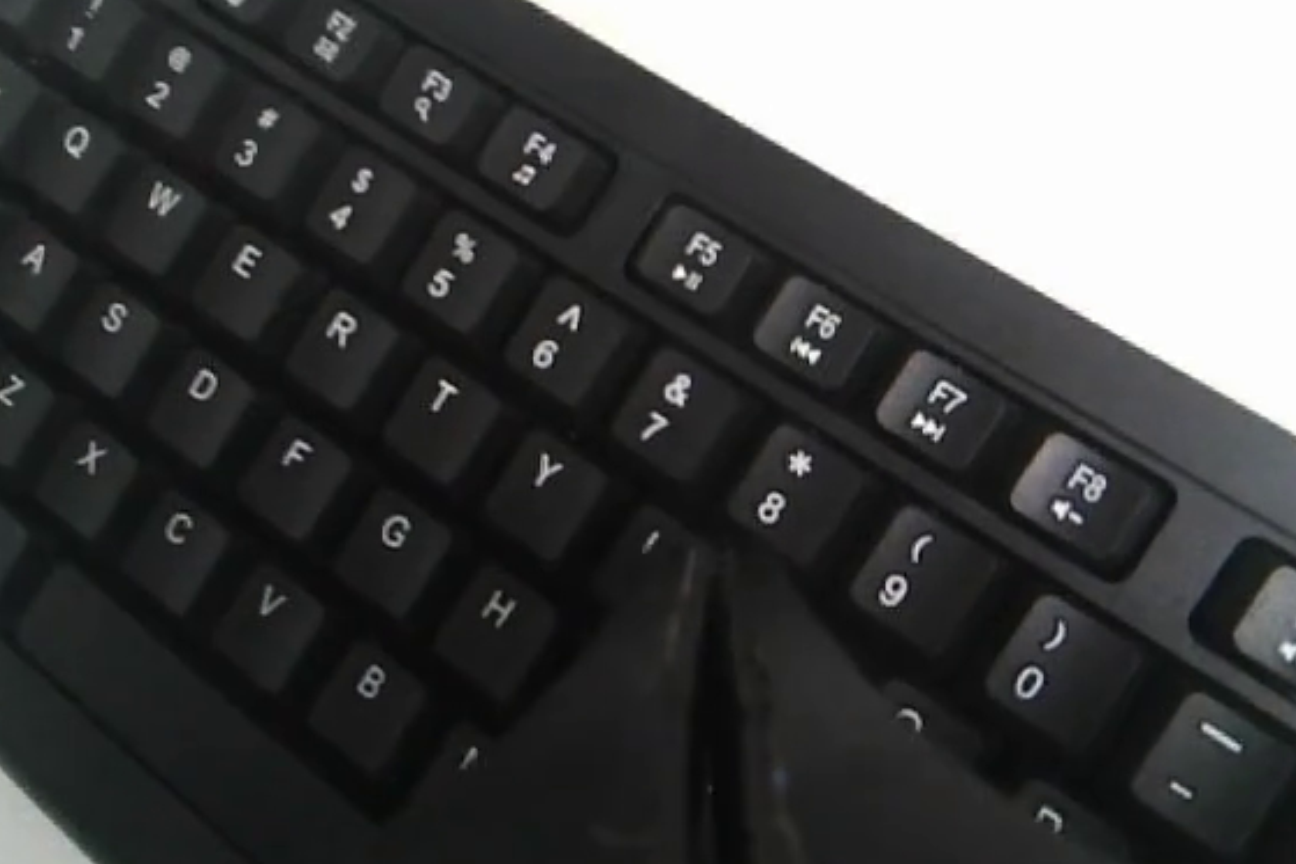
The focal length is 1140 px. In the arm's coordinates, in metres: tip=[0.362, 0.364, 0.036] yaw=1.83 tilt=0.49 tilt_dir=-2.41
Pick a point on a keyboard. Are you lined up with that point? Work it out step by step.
Keyboard: pixel (386, 316)
Going straight down, the gripper lands at: (756, 646)
Offset right in the picture ≈ -0.057 m
Offset up in the picture ≈ 0.043 m
Picture right, in the arm's axes = (cos(yaw), sin(yaw)) = (cos(1.83), sin(1.83)) = (-0.256, 0.967)
Picture up, in the arm's axes = (-sin(yaw), cos(yaw)) = (-0.967, -0.256)
Move = offset right · picture right + offset up · picture up = -0.057 · (-0.256, 0.967) + 0.043 · (-0.967, -0.256) = (-0.027, -0.066) m
Goal = tip + move = (0.362, 0.364) + (-0.027, -0.066) = (0.335, 0.298) m
Length of the move = √((-0.027)² + (-0.066)²) = 0.071 m
Lined up (within 0.02 m)? 0.071 ≥ 0.02, so no
